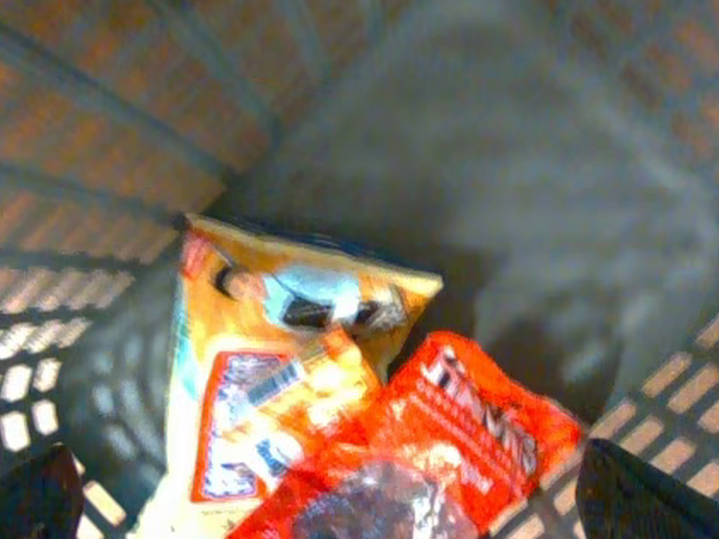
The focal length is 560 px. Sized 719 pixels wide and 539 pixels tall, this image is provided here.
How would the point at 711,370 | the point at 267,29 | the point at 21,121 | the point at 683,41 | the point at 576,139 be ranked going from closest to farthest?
the point at 21,121 → the point at 267,29 → the point at 683,41 → the point at 711,370 → the point at 576,139

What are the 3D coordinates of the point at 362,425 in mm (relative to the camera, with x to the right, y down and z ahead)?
(1, 74, 261)

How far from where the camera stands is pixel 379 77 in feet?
1.006

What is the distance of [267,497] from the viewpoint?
265mm

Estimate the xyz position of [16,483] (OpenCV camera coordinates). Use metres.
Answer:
(-0.048, 0.030, 0.075)

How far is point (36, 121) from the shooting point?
0.531 feet

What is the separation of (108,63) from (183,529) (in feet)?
0.717

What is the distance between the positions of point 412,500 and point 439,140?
0.187 meters

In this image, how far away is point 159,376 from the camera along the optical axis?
12.69 inches

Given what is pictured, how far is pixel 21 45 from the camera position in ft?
0.455

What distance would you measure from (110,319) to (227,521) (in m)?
0.130

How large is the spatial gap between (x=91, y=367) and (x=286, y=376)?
13.4cm

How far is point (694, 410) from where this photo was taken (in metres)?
0.250

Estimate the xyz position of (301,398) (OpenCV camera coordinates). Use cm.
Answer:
(-2.8, 6.1, 26.2)

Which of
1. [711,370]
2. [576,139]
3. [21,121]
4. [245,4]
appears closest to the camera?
[21,121]

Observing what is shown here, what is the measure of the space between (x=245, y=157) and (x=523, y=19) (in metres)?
0.164

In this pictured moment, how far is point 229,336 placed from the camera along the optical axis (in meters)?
0.262

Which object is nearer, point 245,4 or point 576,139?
point 245,4

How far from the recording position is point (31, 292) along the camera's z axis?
0.231 meters

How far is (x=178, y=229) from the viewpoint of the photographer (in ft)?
0.970

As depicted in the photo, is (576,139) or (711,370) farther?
(576,139)

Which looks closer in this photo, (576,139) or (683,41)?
(683,41)

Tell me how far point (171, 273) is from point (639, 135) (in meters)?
0.266
